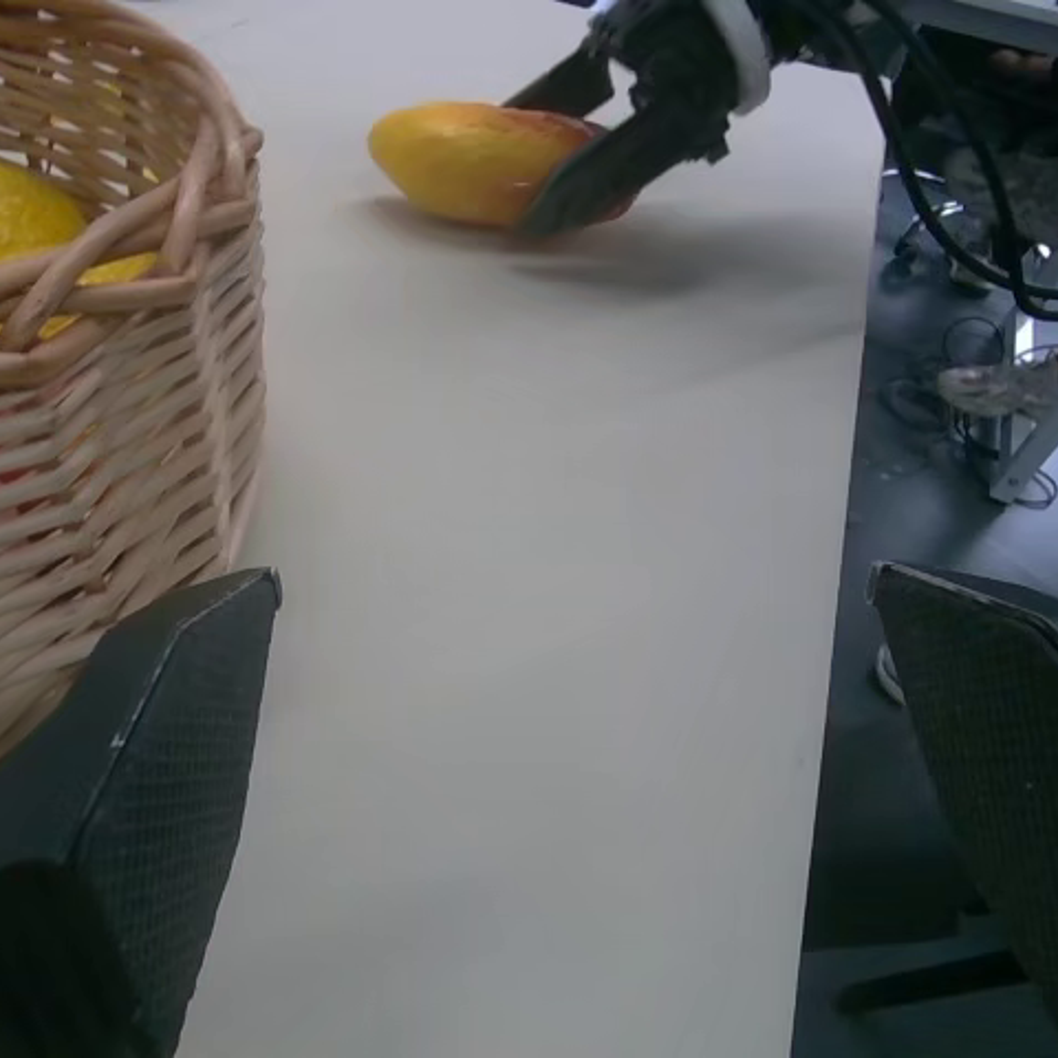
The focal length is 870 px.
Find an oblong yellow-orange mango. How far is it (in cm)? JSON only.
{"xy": [470, 164], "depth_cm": 34.1}
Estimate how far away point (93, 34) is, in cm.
22.9
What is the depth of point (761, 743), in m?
0.213
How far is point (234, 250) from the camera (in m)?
0.163
